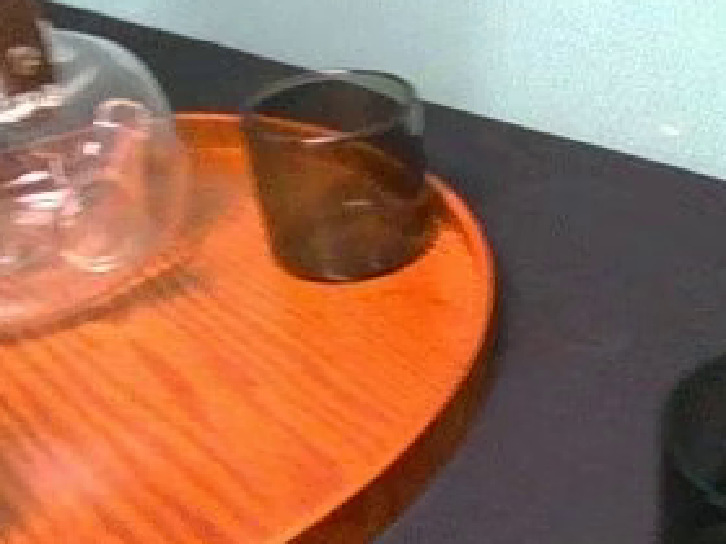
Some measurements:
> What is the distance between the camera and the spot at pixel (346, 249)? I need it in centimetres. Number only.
39.4
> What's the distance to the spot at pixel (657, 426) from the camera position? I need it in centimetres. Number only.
31.4
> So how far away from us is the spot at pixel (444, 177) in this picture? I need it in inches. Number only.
19.5
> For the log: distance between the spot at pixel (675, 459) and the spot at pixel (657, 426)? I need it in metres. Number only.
0.102
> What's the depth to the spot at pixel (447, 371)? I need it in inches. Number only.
13.6
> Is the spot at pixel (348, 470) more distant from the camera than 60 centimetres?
No.
